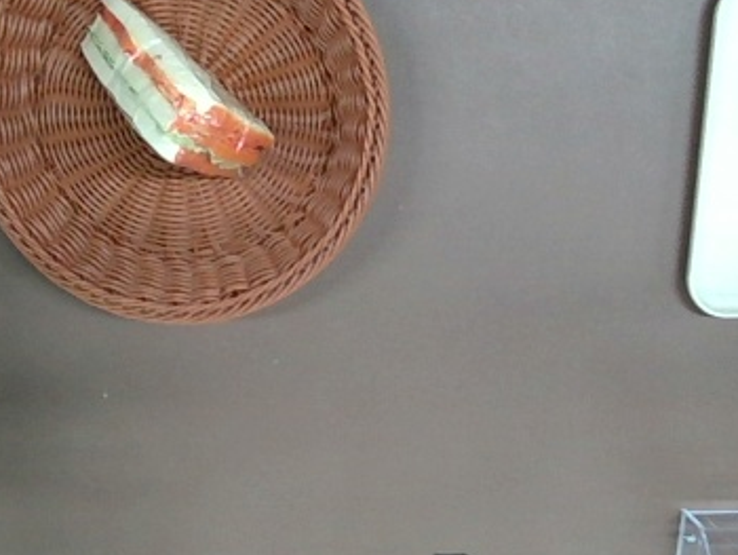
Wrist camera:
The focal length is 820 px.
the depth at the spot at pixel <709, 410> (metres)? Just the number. 0.70
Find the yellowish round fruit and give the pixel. not visible
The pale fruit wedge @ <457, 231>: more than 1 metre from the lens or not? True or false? pale fruit wedge not visible
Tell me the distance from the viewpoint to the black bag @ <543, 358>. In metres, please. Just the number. not found
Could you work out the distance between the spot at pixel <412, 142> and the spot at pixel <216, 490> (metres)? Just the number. 0.33
